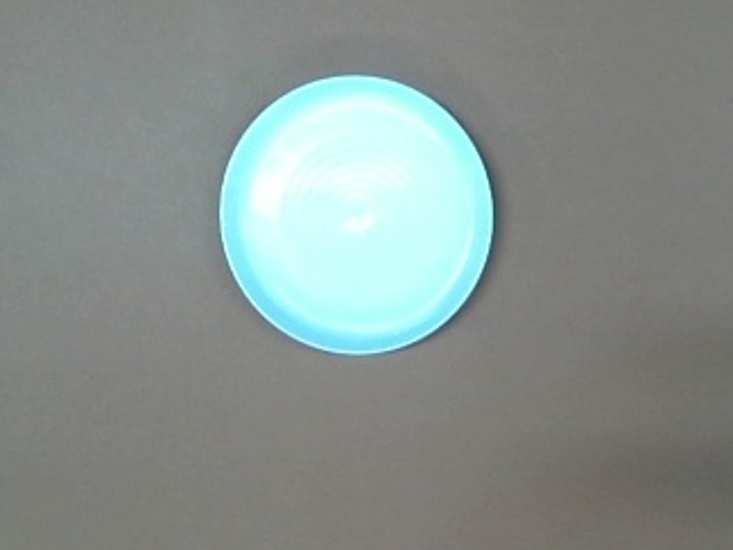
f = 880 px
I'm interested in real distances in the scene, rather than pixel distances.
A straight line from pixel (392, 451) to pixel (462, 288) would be 13.0 cm long.
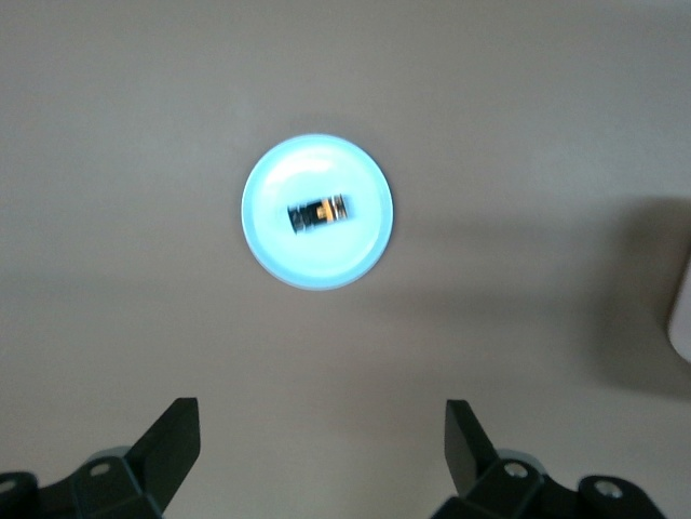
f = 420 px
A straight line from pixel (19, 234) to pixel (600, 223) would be 74.9 cm long.
